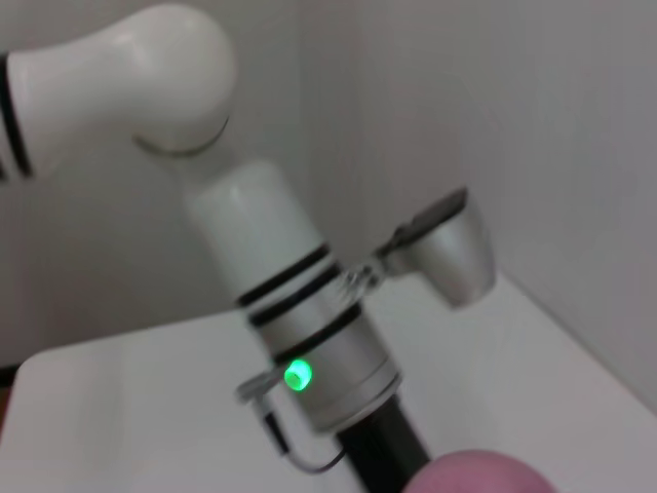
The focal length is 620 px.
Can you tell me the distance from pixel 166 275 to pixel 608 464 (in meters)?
1.20

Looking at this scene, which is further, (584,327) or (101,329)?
(101,329)

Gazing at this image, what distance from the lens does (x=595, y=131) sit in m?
0.60

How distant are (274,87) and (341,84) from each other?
0.729 ft

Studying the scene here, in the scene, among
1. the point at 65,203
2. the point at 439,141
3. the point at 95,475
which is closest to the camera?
the point at 95,475

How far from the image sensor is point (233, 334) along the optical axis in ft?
2.37

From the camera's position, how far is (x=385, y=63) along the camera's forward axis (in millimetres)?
936

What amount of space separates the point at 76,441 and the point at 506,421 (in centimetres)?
40.3

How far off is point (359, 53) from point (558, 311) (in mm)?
532

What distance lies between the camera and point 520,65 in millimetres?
668

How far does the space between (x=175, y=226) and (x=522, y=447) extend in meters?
1.09

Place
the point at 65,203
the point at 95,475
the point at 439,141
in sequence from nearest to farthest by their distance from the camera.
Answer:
the point at 95,475
the point at 439,141
the point at 65,203

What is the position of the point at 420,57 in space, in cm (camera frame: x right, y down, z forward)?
(11.5, -25.8, 84.4)

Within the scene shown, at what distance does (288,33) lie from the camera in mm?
1223

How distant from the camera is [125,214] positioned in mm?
1441

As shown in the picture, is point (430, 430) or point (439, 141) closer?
point (430, 430)

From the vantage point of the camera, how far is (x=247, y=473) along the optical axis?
0.54m

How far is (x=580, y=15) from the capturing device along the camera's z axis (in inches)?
22.92

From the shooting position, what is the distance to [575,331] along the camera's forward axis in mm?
692

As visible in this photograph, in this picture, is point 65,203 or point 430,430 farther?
point 65,203

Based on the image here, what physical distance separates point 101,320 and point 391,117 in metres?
1.01

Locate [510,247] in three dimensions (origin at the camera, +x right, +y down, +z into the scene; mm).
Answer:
(215, -1, 764)

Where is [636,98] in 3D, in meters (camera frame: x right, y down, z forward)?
(0.262, -0.131, 0.547)
